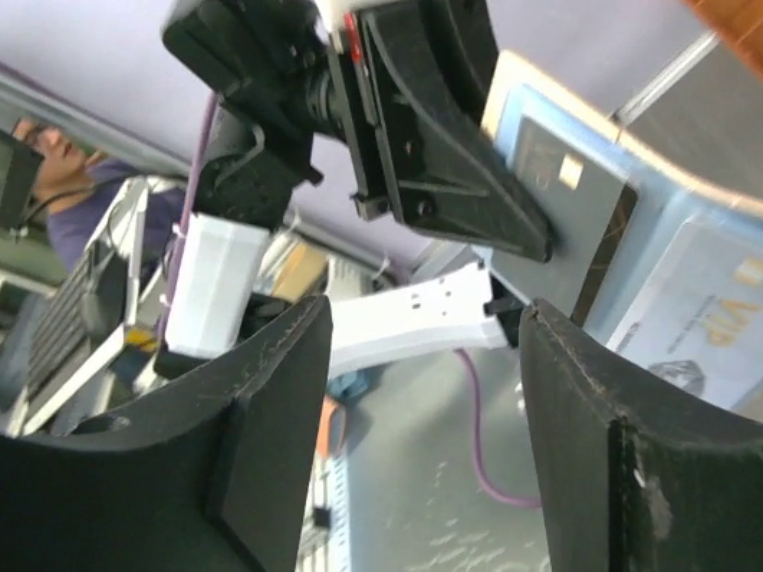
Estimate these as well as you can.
Prompt: If a finger tracing straight across the picture must touch the grey card near (x=563, y=206) before the blue card near (x=723, y=308), does it start from the left or right?
Response: Left

Prompt: If the grey card near (x=563, y=206) tows the blue card near (x=723, y=308) behind it, which way is the pair heading in the image, left or right?
Response: Left

Prompt: With y measured upward from the image's bottom edge, is the y of the grey card near (x=563, y=206) less than the y of the blue card near (x=723, y=308)?
Response: No

